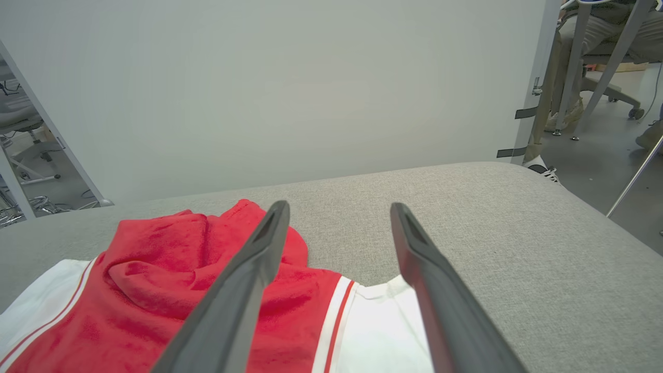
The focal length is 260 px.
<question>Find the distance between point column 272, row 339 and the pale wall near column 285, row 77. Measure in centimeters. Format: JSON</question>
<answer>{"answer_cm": 49.2}</answer>
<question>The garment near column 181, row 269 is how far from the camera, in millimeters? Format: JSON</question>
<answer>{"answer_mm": 245}</answer>
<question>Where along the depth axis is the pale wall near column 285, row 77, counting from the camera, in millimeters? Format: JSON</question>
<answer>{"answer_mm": 538}</answer>
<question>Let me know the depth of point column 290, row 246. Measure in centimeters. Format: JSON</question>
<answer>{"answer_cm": 27.4}</answer>
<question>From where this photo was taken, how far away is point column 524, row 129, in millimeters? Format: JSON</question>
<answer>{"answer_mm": 559}</answer>
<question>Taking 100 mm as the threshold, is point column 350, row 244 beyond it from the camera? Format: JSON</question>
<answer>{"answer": true}</answer>
